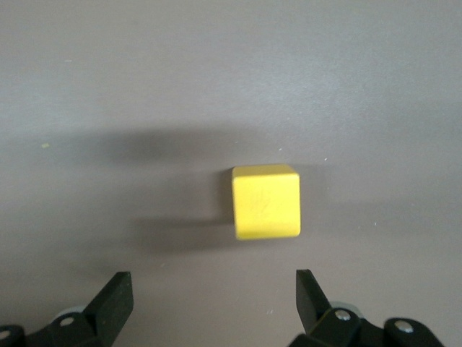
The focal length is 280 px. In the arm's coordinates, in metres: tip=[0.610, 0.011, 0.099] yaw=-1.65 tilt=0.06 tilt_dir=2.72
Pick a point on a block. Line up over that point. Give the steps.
Block: pixel (266, 201)
Spot straight below the gripper: (222, 218)
Error right in the picture ≈ 0.036 m
Error up in the picture ≈ 0.030 m
Picture right, in the arm's axes = (cos(yaw), sin(yaw)) = (cos(-1.65), sin(-1.65)) = (-0.079, -0.997)
Picture up, in the arm's axes = (-sin(yaw), cos(yaw)) = (0.997, -0.079)
Move = error right × picture right + error up × picture up = 0.036 × (-0.079, -0.997) + 0.030 × (0.997, -0.079) = (0.027, -0.038) m
Goal = tip + move = (0.610, 0.011) + (0.027, -0.038) = (0.637, -0.027) m
Length of the move = √(0.027² + (-0.038)²) = 0.047 m
Lined up before the move (within 0.02 m)? 0.047 ≥ 0.02, so no
